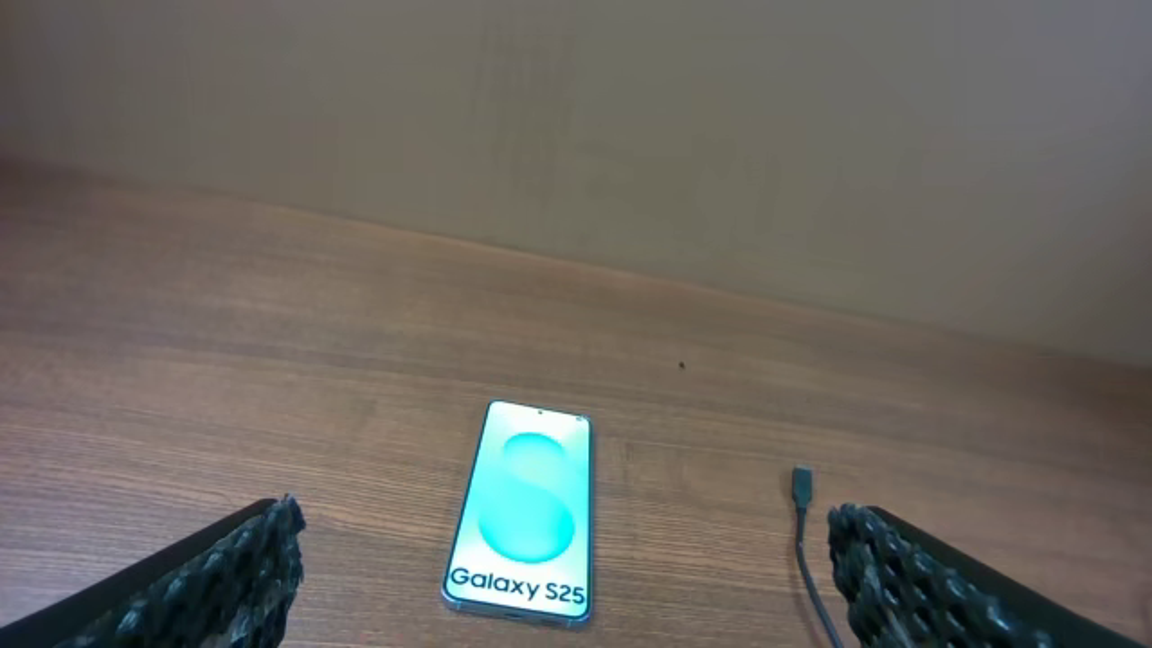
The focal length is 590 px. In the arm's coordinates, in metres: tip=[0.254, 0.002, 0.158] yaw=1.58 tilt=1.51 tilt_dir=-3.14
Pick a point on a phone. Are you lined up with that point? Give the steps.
Phone: pixel (522, 513)
Going straight down, the gripper lands: below the picture
Error right in the picture ≈ 0.006 m
Error up in the picture ≈ 0.153 m
Picture right, in the arm's axes = (cos(yaw), sin(yaw)) = (cos(1.58), sin(1.58)) = (-0.009, 1.000)
Picture up, in the arm's axes = (-sin(yaw), cos(yaw)) = (-1.000, -0.009)
Move = error right × picture right + error up × picture up = 0.006 × (-0.009, 1.000) + 0.153 × (-1.000, -0.009) = (-0.153, 0.005) m
Goal = tip + move = (0.254, 0.002) + (-0.153, 0.005) = (0.101, 0.007) m
Distance to move = √((-0.153)² + 0.005²) = 0.153 m
Lined up (within 0.02 m)? 0.153 ≥ 0.02, so no
